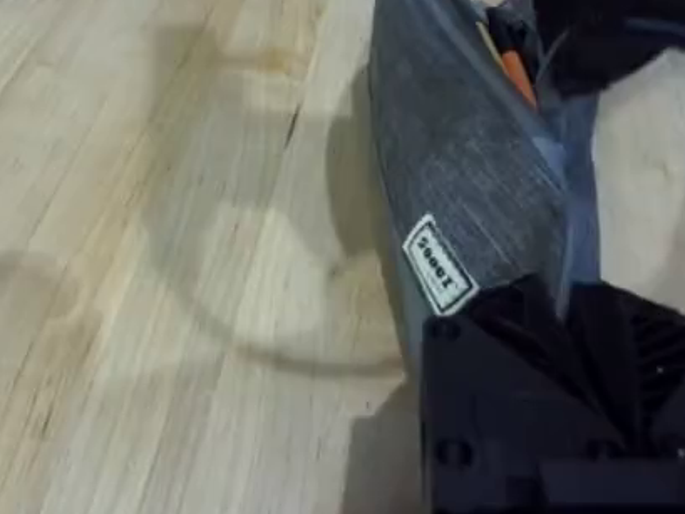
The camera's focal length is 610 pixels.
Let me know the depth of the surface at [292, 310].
It's about 267 mm away.
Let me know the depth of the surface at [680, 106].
It's about 363 mm away.
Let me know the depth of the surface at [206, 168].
It's about 302 mm away.
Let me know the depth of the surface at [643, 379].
It's about 116 mm away.
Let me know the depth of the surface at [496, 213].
It's about 213 mm away.
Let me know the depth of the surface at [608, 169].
It's about 328 mm away.
